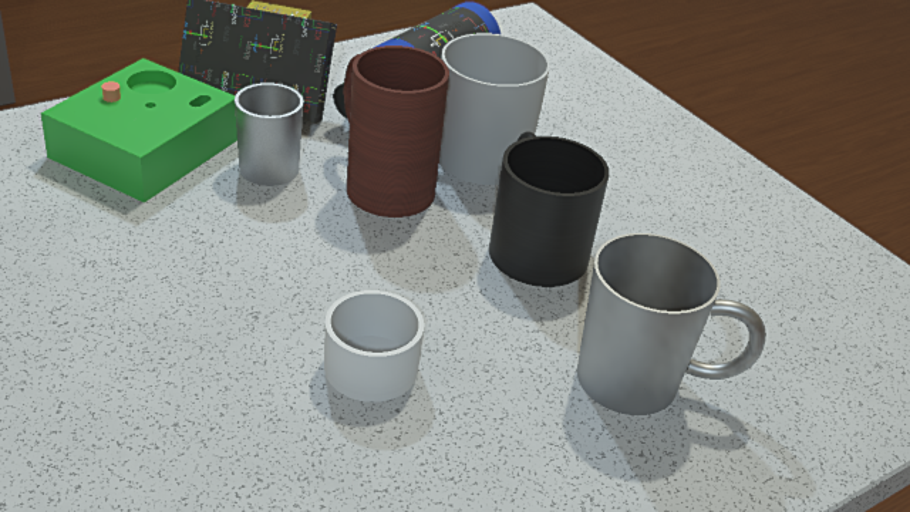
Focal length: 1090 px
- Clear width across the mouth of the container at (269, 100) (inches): 1.8
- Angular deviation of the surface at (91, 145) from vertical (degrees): 1
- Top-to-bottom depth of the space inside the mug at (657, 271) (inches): 3.2
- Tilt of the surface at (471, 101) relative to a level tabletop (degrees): 89
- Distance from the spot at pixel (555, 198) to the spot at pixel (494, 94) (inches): 4.7
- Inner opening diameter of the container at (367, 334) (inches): 2.1
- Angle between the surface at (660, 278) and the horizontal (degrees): 87
